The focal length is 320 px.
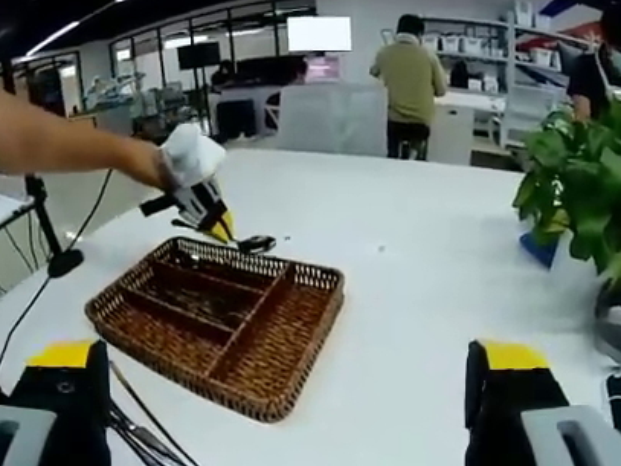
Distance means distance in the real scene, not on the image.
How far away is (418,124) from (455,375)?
2.150 meters

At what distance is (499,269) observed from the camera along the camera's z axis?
0.549 meters

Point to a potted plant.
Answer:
(608, 197)

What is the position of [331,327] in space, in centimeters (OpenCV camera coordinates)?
(3.3, 14.0, 46.3)

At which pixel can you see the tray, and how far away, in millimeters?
[279,341], 441 millimeters

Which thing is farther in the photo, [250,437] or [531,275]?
[531,275]

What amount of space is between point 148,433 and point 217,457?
9.2 centimetres

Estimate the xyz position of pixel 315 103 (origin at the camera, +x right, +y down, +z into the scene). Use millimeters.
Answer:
(24, -505, 1190)

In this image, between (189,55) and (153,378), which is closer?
(153,378)

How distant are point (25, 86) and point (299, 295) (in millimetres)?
7094

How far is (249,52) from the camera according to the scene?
531.4cm

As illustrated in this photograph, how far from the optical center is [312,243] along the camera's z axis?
66.7 cm

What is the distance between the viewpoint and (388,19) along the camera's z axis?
425.8 cm

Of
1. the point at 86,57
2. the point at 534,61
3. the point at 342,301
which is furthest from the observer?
the point at 86,57

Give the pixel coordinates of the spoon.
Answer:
[254, 243]

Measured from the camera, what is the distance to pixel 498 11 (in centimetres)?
342.9

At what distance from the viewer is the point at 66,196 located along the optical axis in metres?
2.895

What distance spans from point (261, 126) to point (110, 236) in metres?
4.042

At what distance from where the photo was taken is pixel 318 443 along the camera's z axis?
0.308 meters

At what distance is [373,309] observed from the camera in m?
0.495
